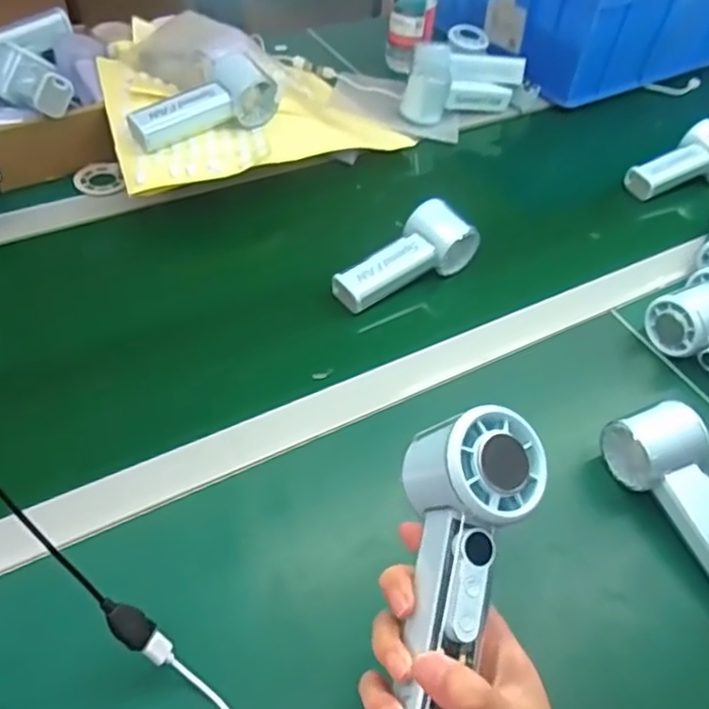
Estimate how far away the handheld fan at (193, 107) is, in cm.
66.9
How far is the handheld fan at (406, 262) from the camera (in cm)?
62.7
